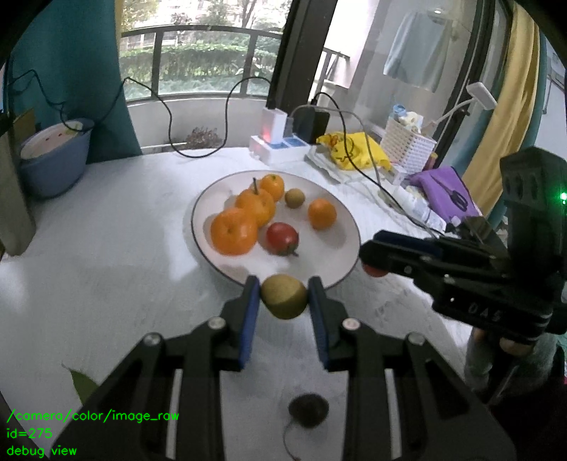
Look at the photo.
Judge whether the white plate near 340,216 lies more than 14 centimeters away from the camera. Yes
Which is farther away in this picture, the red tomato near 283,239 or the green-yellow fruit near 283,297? The red tomato
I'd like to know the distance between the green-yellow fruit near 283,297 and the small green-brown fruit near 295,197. 17.2 centimeters
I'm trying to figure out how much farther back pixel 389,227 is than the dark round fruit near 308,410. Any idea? 19.3 centimeters
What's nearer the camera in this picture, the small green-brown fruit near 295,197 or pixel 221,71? The small green-brown fruit near 295,197
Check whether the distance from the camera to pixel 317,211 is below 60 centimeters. Yes
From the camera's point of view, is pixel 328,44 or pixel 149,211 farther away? Pixel 328,44
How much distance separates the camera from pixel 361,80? 166.7 centimeters
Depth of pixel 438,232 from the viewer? 30.4 centimeters
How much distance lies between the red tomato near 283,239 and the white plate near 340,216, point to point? 9.1 centimeters
